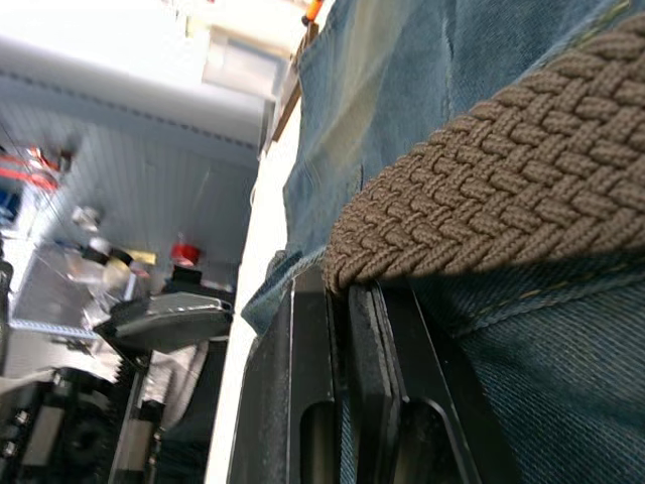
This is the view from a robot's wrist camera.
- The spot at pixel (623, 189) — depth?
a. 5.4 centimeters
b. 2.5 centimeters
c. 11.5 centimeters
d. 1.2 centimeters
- a.
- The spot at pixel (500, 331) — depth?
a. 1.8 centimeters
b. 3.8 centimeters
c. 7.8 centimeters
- c.
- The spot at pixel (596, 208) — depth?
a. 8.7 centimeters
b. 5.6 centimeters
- b.
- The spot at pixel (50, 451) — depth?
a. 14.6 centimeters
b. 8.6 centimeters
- a.
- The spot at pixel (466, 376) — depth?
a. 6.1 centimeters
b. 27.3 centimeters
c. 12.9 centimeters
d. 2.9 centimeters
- a.
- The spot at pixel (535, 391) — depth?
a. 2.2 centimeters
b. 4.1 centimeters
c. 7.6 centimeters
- c.
